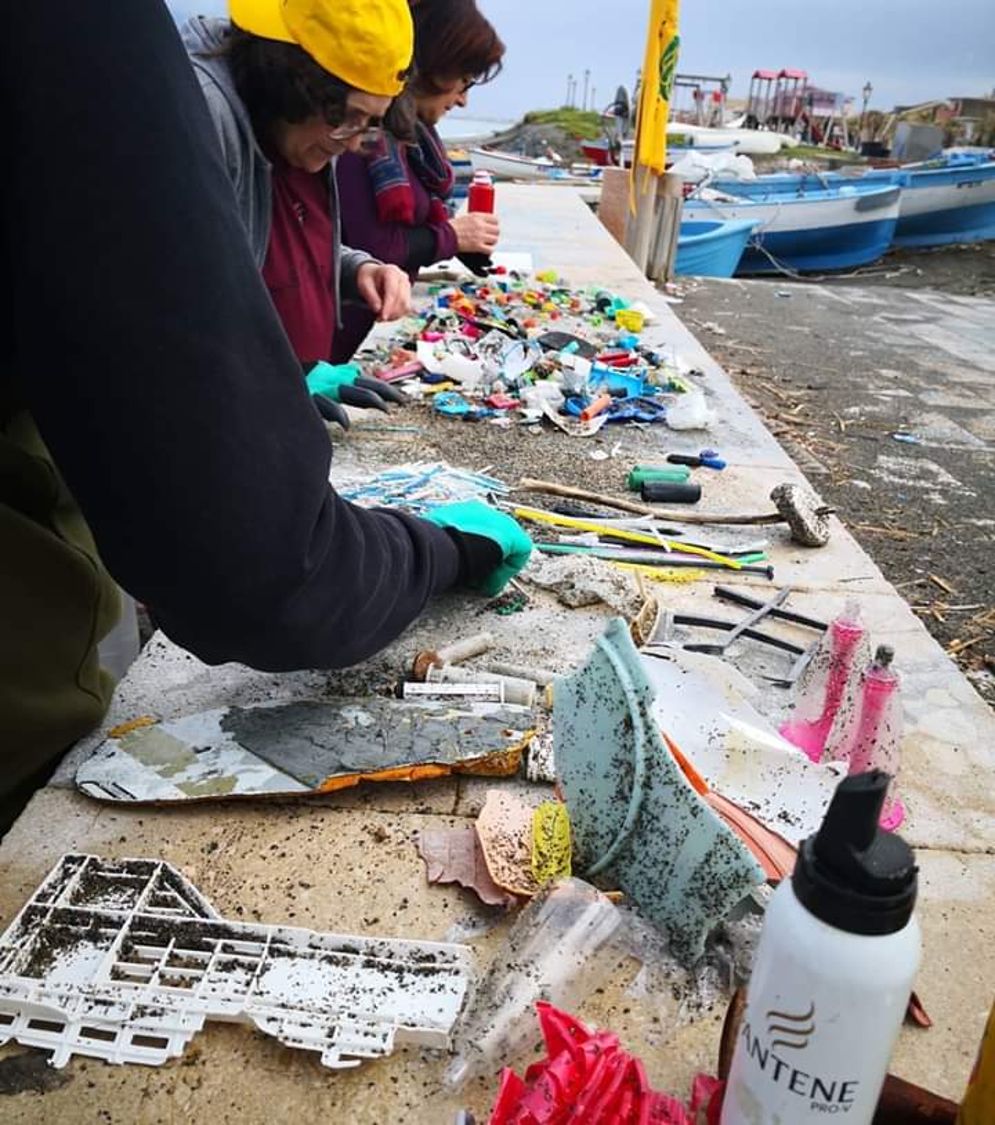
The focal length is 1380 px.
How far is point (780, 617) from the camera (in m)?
1.109
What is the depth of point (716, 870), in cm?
78.9
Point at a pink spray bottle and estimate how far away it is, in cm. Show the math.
Pixel: (875, 731)
Opposite edges: (878, 646), (882, 827)
Span in pixels = √((882 − 878)² + (827 − 646)²) = 181 px
True span ≈ 11.8 cm
Depth = focal length × true span ÷ span in pixels = 1380 × 11.8 ÷ 181 = 90.0 cm
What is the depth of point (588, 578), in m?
1.127
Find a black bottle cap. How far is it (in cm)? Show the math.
Pixel: (857, 864)
Opposite edges: (853, 776), (861, 933)
Span in pixels = √((861 − 853)² + (933 − 776)²) = 157 px
True span ≈ 7.4 cm
Depth = focal length × true span ÷ span in pixels = 1380 × 7.4 ÷ 157 = 65.0 cm
